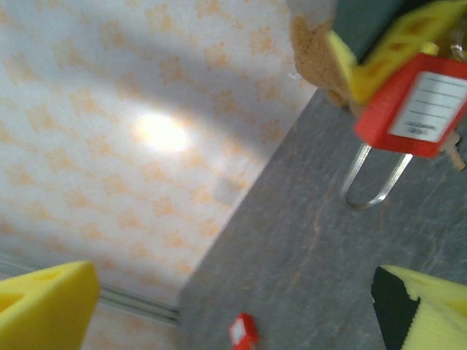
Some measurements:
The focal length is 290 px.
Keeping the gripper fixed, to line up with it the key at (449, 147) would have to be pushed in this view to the left.
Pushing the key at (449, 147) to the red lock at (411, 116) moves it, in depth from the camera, closer
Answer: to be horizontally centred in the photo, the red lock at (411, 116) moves left.
